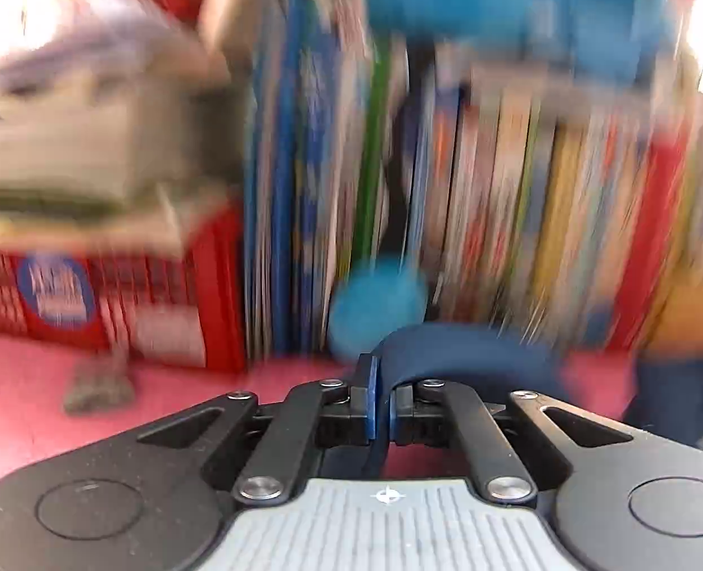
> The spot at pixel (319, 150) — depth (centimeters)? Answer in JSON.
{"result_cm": 29.4}
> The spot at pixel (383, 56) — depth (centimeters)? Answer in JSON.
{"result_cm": 27.9}
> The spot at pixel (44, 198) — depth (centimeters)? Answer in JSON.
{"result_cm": 23.4}
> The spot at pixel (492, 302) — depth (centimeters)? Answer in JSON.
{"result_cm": 36.8}
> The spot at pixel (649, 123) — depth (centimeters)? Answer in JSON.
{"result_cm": 28.9}
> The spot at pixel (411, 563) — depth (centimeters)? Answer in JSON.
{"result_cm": 4.5}
